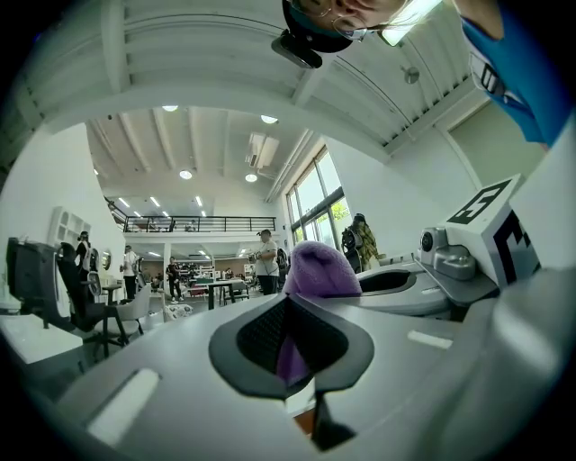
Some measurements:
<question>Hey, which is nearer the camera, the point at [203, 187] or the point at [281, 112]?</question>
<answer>point at [281, 112]</answer>
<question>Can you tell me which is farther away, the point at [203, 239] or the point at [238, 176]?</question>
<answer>point at [238, 176]</answer>
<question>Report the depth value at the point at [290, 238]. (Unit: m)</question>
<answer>6.32</answer>
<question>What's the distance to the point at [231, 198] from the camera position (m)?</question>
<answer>6.81</answer>
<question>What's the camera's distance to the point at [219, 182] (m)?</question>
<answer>6.67</answer>
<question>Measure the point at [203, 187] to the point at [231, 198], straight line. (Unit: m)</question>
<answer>1.60</answer>
